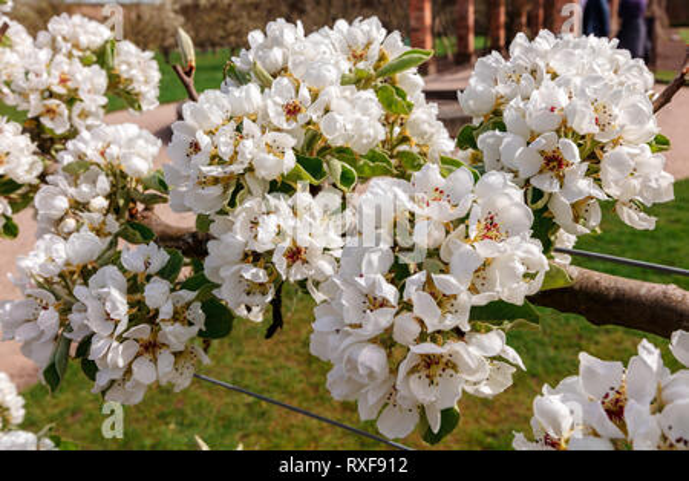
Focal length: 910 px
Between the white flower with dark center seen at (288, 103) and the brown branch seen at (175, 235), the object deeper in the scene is the brown branch.
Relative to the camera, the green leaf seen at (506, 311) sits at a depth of four hundred eighty-eight millimetres.
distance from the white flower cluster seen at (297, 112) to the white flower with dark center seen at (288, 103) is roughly eight millimetres
